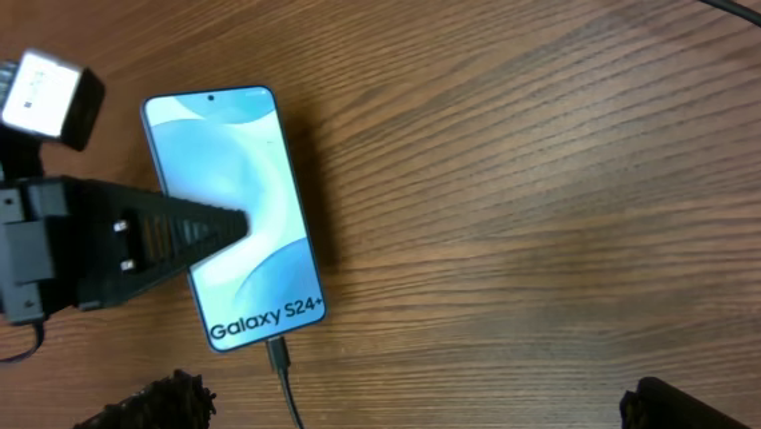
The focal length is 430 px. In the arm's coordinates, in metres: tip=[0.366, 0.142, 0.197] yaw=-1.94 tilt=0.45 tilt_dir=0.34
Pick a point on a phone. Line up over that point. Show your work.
Phone: at (218, 146)
Going straight down, the gripper lands at: (517, 265)
Offset right in the image ≈ -0.169 m
Offset up in the image ≈ 0.075 m
Image right, in the arm's axes = (cos(yaw), sin(yaw)) = (cos(-1.94), sin(-1.94)) = (-0.361, -0.933)
Image up, in the arm's axes = (-sin(yaw), cos(yaw)) = (0.933, -0.361)
Move = offset right × image right + offset up × image up = -0.169 × (-0.361, -0.933) + 0.075 × (0.933, -0.361) = (0.131, 0.131) m
Target = tip + move = (0.366, 0.142) + (0.131, 0.131) = (0.497, 0.273) m
Distance to move = √(0.131² + 0.131²) = 0.185 m
Lined up already (within 0.02 m)? 0.185 ≥ 0.02, so no
